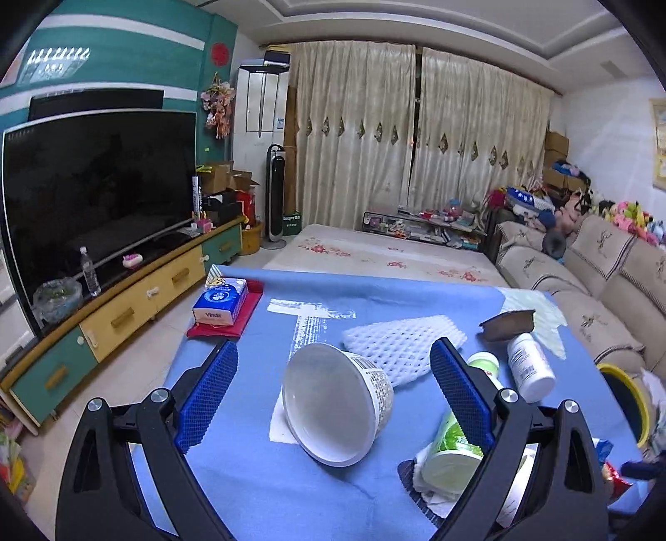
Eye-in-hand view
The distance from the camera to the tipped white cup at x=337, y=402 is 17 centimeters.
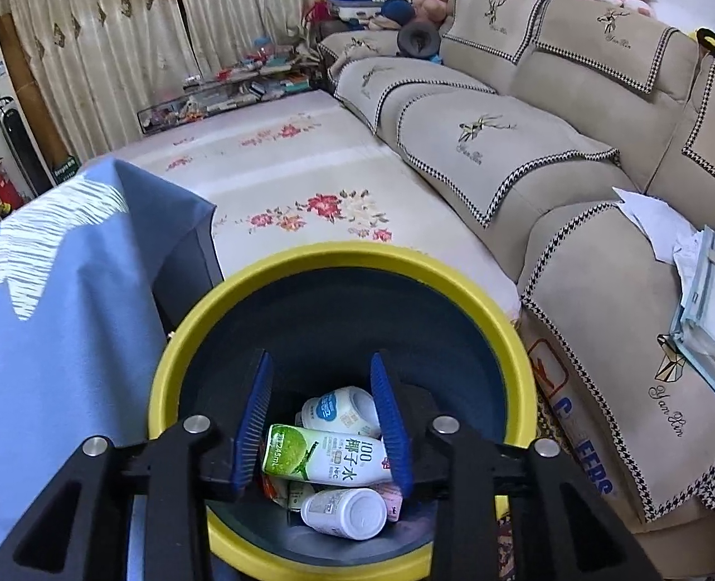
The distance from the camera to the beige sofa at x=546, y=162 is 71 centimeters.
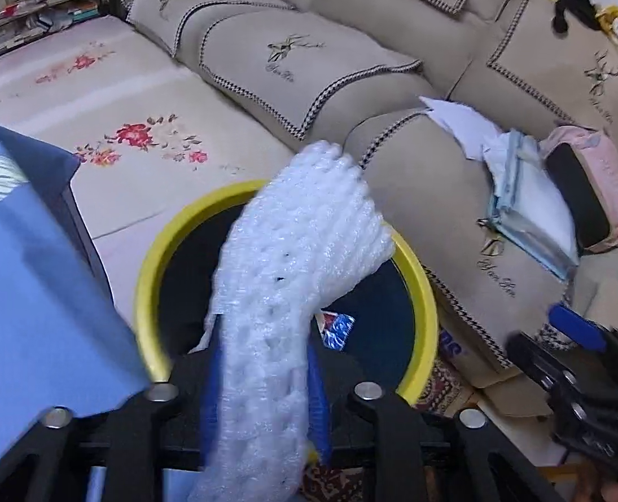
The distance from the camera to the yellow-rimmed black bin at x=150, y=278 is 23 centimeters.
